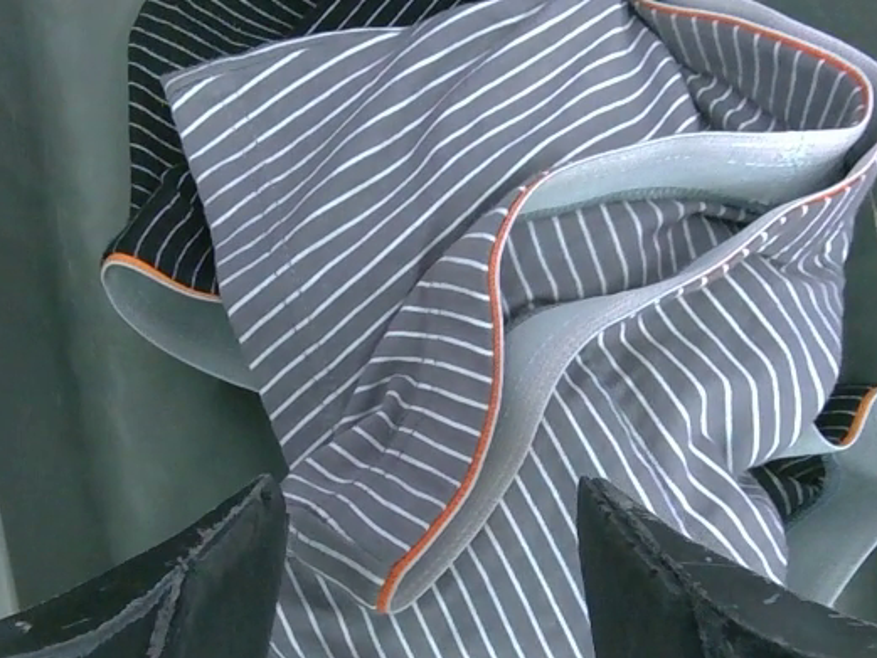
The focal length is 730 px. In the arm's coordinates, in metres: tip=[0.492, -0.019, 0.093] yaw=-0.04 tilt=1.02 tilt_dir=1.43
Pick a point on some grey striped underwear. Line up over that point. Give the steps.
Grey striped underwear: pixel (534, 189)
Spot straight below the gripper: (424, 498)
Offset right in the picture ≈ 0.025 m
Offset up in the picture ≈ 0.071 m
Picture right, in the arm's axes = (cos(yaw), sin(yaw)) = (cos(-0.04), sin(-0.04)) = (0.999, -0.040)
Picture up, in the arm's axes = (-sin(yaw), cos(yaw)) = (0.040, 0.999)
Move = offset right × picture right + offset up × picture up = 0.025 × (0.999, -0.040) + 0.071 × (0.040, 0.999) = (0.028, 0.070) m
New position = tip + move = (0.492, -0.019) + (0.028, 0.070) = (0.520, 0.051) m
Length of the move = √(0.028² + 0.070²) = 0.075 m
Lined up already (within 0.02 m)? 0.075 ≥ 0.02, so no
